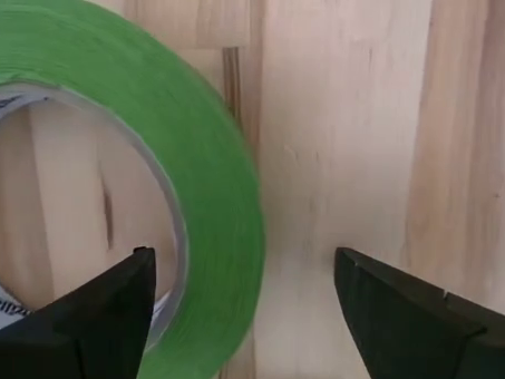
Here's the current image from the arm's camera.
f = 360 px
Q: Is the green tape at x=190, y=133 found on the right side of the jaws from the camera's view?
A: No.
